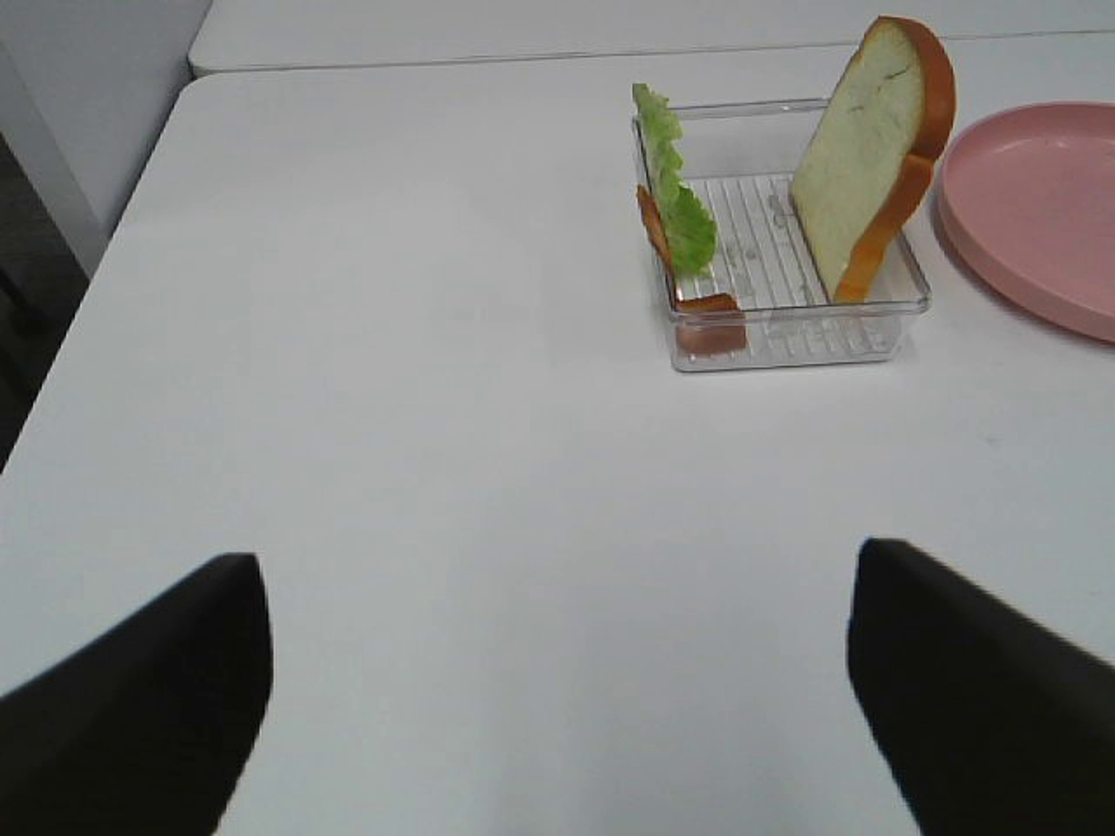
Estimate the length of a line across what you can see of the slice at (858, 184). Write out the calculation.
Real size ≈ 13.7 cm
Opposite edges: (818, 270), (931, 33)
Size in pixels = √((931 − 818)² + (270 − 33)²) = 263 px
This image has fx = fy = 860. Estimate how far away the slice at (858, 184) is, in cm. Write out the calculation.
Depth = focal length × real size ÷ size in pixels = 860 × 13.7 ÷ 263 = 44.8 cm
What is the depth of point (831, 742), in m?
0.342
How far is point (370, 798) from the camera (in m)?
0.332
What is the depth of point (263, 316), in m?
0.505
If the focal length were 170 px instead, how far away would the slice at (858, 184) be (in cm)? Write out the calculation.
Depth = focal length × real size ÷ size in pixels = 170 × 13.7 ÷ 263 = 8.9 cm
